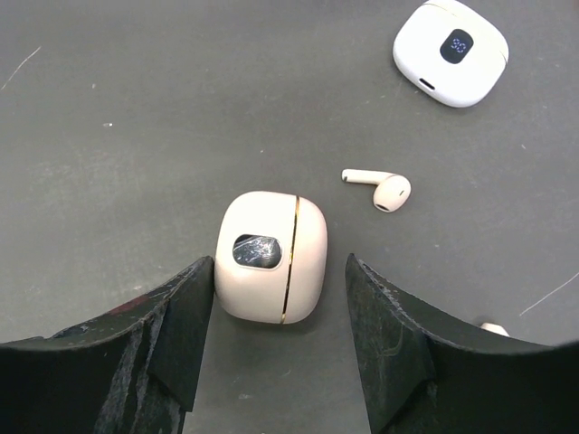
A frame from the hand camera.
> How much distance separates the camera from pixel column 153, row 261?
15.6 cm
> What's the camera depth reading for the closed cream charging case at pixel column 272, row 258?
13.6 cm
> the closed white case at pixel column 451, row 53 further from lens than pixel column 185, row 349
Yes
